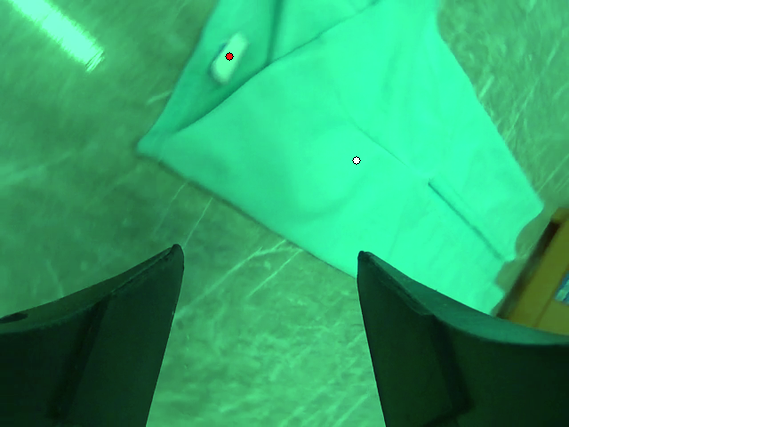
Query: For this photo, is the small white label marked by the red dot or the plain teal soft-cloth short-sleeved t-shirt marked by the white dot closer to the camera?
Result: small white label
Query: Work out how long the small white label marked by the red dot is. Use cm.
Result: 3.3
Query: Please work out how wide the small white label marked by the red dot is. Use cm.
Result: 1.5
